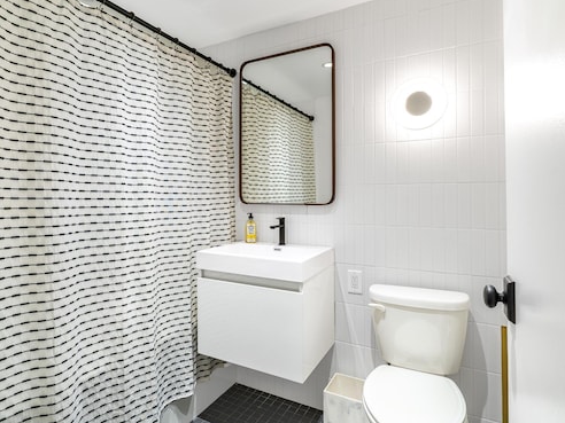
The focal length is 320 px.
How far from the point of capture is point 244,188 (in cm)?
217

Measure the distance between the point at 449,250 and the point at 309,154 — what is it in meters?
0.91

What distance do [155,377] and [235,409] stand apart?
0.68 meters

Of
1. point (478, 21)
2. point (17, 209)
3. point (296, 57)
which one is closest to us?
point (17, 209)

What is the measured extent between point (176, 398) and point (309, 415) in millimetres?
781

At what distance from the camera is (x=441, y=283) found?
5.52 ft

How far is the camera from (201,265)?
67.7 inches

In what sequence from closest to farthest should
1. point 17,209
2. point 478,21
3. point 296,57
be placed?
point 17,209, point 478,21, point 296,57

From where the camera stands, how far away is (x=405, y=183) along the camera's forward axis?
1743 mm

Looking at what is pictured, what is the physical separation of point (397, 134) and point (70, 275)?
1.67m

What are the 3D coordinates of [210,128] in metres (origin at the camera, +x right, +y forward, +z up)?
(-0.47, 1.99, 0.53)

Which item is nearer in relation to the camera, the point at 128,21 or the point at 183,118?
the point at 128,21

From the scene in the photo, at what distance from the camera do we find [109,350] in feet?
4.41

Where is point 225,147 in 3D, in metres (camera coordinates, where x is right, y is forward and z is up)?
(-0.39, 2.11, 0.44)

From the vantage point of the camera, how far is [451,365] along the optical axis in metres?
1.55

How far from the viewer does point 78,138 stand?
1209mm

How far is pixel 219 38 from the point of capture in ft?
6.92

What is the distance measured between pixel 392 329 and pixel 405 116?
108 centimetres

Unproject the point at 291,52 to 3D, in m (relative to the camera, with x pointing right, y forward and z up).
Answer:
(0.05, 1.97, 1.00)

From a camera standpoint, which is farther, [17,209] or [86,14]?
[86,14]

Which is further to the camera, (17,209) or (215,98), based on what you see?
(215,98)

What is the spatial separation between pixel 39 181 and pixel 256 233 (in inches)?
51.2

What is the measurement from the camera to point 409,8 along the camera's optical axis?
1702 mm
